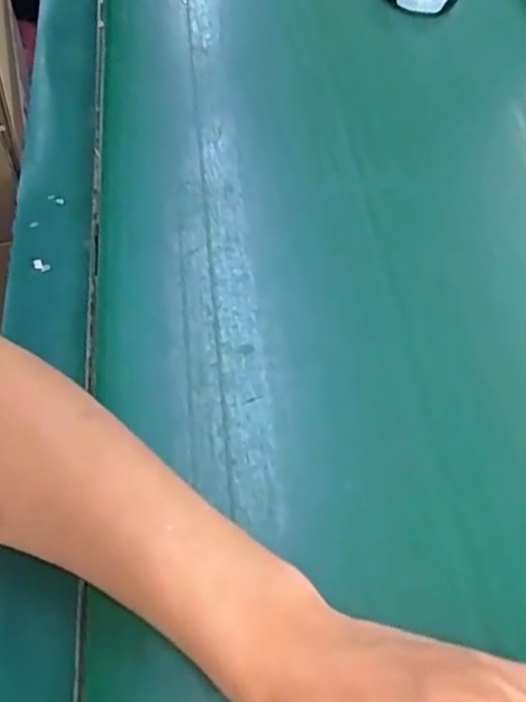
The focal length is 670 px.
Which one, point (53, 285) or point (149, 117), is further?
point (149, 117)

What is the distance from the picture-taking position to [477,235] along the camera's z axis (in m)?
0.45

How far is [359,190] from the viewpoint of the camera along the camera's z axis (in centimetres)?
45.7

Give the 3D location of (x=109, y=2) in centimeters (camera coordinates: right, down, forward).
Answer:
(-13.0, -29.5, 52.6)

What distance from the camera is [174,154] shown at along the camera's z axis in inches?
17.85

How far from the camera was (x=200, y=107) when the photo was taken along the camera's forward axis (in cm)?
47.2

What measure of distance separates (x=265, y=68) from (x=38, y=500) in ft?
1.20

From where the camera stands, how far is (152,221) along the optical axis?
422 mm

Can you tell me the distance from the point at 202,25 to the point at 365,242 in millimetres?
237

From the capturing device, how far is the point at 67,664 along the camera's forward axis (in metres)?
0.31

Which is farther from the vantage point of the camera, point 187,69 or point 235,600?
point 187,69

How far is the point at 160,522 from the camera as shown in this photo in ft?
0.95

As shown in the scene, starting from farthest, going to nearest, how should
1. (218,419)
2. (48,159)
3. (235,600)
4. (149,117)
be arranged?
1. (149,117)
2. (48,159)
3. (218,419)
4. (235,600)

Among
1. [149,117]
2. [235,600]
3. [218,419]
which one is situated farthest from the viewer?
[149,117]

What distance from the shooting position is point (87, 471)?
29.5 cm

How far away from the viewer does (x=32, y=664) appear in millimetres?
316

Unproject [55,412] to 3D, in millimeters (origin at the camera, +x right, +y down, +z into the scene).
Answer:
(-94, 27, 306)

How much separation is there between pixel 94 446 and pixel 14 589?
80mm

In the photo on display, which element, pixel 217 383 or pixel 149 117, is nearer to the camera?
pixel 217 383

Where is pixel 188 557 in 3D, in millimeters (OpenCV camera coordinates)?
(-30, 79, 282)

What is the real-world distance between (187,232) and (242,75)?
16.3cm

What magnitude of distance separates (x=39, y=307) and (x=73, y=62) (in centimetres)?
20.7

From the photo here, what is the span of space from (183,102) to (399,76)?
0.562 ft
